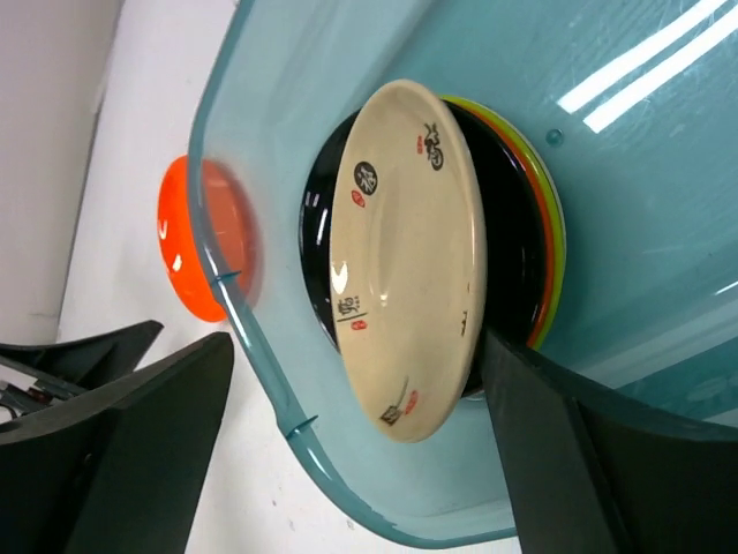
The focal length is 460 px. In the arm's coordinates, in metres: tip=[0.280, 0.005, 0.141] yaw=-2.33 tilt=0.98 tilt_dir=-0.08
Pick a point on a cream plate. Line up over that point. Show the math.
Cream plate: at (408, 245)
Where the gripper would land: (416, 320)
Error right in the image ≈ -0.007 m
Error up in the image ≈ 0.028 m
Image right, in the arm's axes = (cos(yaw), sin(yaw)) = (cos(-2.33), sin(-2.33)) = (-0.688, -0.725)
Image up, in the arm's axes = (-sin(yaw), cos(yaw)) = (0.725, -0.688)
Move = error right × image right + error up × image up = -0.007 × (-0.688, -0.725) + 0.028 × (0.725, -0.688) = (0.025, -0.014) m
Goal = tip + move = (0.280, 0.005) + (0.025, -0.014) = (0.305, -0.009) m
Length of the move = √(0.025² + (-0.014)²) = 0.029 m
Lined up before moving (within 0.02 m)? 0.029 ≥ 0.02, so no
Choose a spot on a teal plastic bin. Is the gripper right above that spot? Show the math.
Teal plastic bin: at (618, 89)
Where the gripper would land: (416, 320)
Error right in the image ≈ 0.043 m
Error up in the image ≈ 0.089 m
Image right, in the arm's axes = (cos(yaw), sin(yaw)) = (cos(-2.33), sin(-2.33)) = (-0.688, -0.725)
Image up, in the arm's axes = (-sin(yaw), cos(yaw)) = (0.725, -0.688)
Move = error right × image right + error up × image up = 0.043 × (-0.688, -0.725) + 0.089 × (0.725, -0.688) = (0.035, -0.092) m
Goal = tip + move = (0.280, 0.005) + (0.035, -0.092) = (0.315, -0.087) m
Length of the move = √(0.035² + (-0.092)²) = 0.098 m
Lined up (within 0.02 m)? 0.098 ≥ 0.02, so no
